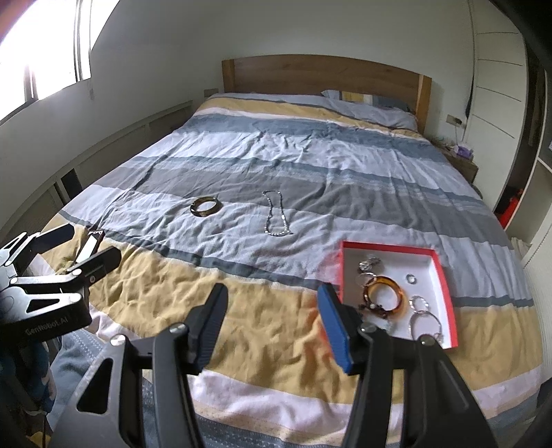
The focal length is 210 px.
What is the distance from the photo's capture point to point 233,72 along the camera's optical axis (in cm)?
152.2

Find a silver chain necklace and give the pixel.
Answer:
(276,214)

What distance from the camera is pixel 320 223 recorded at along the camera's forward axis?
0.458 m

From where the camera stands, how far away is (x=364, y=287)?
1.087ft

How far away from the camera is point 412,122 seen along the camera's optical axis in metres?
1.163

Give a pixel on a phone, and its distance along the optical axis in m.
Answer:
(90, 243), 0.426 m

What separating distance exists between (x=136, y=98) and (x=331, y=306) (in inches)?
76.83

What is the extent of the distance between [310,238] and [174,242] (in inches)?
11.45

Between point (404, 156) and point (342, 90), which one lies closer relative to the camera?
point (404, 156)

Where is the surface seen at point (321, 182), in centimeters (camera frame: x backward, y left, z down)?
(-58.9, -13.9, -14.2)

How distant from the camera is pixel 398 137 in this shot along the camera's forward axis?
1.020 meters

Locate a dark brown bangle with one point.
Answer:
(205, 206)

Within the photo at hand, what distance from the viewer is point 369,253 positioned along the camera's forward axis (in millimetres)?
372

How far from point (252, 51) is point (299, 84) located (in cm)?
56.0

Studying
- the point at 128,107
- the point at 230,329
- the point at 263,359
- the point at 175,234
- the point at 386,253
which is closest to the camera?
the point at 263,359

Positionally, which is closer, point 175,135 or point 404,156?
point 404,156

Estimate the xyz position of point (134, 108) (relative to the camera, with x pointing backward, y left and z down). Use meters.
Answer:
(-1.225, 1.128, -1.004)

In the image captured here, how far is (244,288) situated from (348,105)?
1524 mm

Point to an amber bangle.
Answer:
(383, 296)

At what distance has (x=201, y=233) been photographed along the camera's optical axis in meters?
0.444

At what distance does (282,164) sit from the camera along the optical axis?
0.679m

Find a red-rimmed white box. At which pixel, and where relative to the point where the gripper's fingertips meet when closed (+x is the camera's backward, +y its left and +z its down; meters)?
(425, 274), offset (-0.207, -0.305, 0.049)
